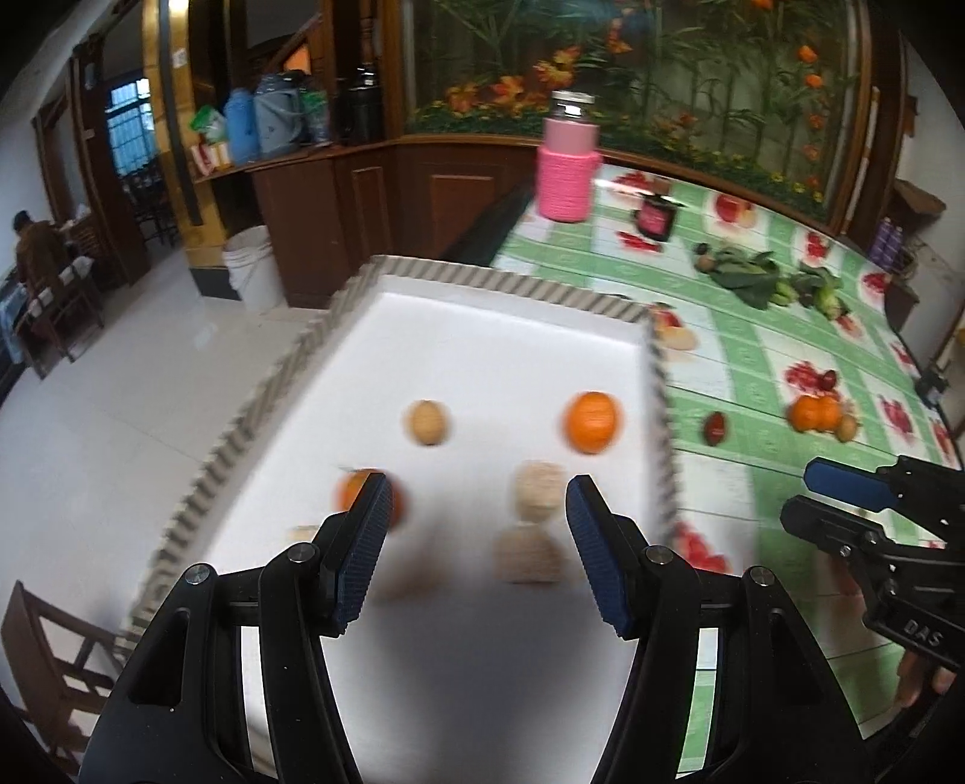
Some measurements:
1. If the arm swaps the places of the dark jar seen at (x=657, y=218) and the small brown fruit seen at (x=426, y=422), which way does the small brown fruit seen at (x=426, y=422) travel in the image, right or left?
right
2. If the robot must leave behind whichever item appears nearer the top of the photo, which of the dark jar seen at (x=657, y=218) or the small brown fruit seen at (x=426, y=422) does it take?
the small brown fruit
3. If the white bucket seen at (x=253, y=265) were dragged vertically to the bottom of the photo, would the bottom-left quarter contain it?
yes
